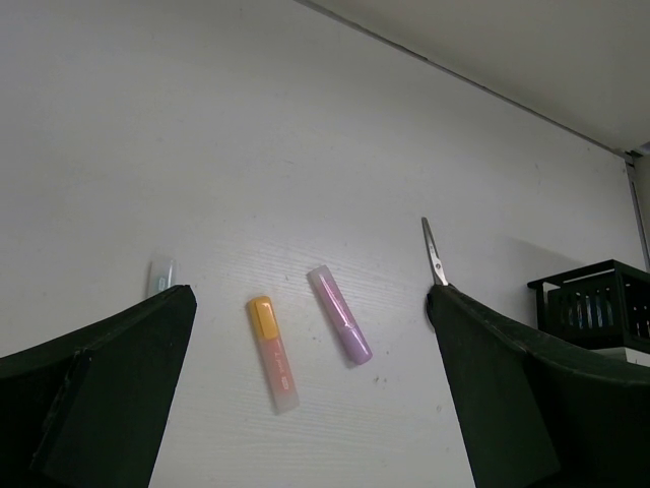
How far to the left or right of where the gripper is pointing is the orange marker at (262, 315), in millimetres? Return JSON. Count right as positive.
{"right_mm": -61}
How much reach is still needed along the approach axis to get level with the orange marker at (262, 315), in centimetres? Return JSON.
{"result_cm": 12.3}
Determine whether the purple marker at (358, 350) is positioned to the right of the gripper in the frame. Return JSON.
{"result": true}
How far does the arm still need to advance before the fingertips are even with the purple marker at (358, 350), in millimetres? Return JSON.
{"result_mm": 107}
